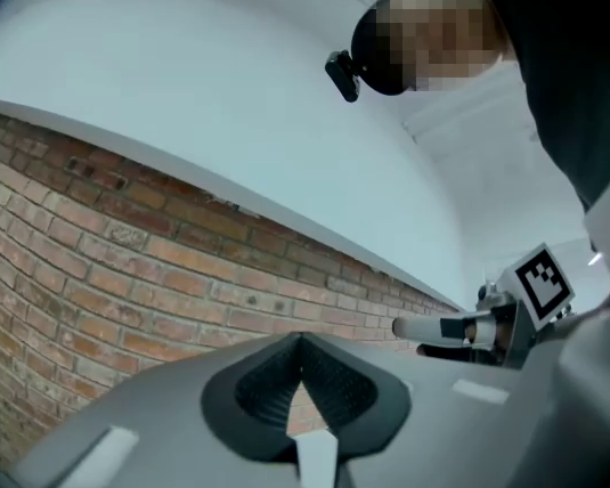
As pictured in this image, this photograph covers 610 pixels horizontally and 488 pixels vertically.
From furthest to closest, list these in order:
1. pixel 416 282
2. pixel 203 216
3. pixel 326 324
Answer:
pixel 416 282, pixel 326 324, pixel 203 216

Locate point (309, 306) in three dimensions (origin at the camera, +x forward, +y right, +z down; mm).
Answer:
(525, 15, 198)

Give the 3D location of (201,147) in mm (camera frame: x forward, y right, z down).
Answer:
(298, -213, -202)

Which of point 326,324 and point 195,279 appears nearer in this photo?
point 195,279

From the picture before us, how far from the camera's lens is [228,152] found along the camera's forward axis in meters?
0.331

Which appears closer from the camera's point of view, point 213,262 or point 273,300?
point 213,262

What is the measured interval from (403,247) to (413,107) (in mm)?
1462

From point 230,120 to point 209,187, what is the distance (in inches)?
6.83

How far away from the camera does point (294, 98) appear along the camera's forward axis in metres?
0.487

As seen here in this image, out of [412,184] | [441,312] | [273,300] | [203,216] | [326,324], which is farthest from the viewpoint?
[441,312]

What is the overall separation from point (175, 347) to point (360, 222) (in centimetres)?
60.9

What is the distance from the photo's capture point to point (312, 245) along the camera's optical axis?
57.6 cm

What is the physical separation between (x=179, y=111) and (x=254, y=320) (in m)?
0.548

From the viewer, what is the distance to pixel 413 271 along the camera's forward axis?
68.2 cm

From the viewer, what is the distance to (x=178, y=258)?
35.3cm

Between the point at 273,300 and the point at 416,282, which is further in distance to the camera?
the point at 416,282

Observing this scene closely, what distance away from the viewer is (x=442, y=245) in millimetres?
1037

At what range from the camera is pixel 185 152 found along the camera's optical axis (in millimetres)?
279

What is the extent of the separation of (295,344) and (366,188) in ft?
1.975

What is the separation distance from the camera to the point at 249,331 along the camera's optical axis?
1.340 feet

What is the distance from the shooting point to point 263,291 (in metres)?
0.455

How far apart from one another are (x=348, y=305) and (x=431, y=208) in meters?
0.947

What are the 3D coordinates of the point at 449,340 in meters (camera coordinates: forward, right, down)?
(0.121, 0.139, 0.090)
